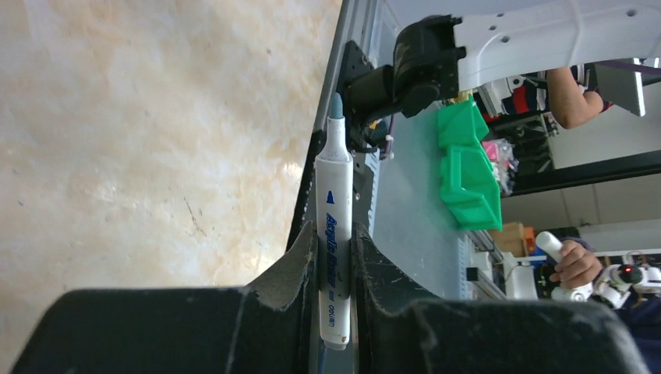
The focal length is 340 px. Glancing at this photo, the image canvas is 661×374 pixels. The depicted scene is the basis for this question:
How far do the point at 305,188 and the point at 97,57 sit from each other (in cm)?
20.5

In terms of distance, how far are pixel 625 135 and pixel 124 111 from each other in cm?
543.1

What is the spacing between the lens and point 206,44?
28.4 cm

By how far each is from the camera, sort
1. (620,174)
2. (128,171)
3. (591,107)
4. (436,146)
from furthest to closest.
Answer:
(620,174)
(591,107)
(436,146)
(128,171)

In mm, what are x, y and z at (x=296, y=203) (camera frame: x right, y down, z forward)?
(-40, 17, 340)

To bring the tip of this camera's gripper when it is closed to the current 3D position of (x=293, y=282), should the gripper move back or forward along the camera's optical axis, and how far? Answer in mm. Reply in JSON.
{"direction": "back", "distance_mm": 66}

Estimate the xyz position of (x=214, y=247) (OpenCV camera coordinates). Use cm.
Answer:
(-9.2, 4.6, 25.5)

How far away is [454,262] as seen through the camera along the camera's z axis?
2.240 ft

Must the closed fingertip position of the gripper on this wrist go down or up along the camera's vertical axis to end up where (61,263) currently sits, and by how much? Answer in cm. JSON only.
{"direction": "down", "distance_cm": 2.2}

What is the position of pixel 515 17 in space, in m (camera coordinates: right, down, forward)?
(0.180, -0.170, 0.334)

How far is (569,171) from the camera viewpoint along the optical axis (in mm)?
4256

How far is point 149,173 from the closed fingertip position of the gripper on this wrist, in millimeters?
149

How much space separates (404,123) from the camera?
23.75 inches

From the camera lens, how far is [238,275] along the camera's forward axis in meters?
0.268

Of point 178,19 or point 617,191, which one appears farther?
point 617,191

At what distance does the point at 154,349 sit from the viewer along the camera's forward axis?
30 mm

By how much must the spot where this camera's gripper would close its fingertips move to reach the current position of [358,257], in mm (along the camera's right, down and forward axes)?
(7, 2, -48)

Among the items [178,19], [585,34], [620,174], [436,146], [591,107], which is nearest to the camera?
[178,19]

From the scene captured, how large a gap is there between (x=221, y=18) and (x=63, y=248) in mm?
227

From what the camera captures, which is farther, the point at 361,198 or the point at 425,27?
the point at 361,198

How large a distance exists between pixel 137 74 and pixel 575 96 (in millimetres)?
1394

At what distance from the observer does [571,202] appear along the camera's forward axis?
13.806ft

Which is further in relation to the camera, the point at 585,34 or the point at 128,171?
the point at 585,34

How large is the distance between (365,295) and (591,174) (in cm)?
505.9

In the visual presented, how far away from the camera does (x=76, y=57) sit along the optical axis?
0.202m

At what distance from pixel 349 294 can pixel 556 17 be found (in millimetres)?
345

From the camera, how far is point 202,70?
27.6cm
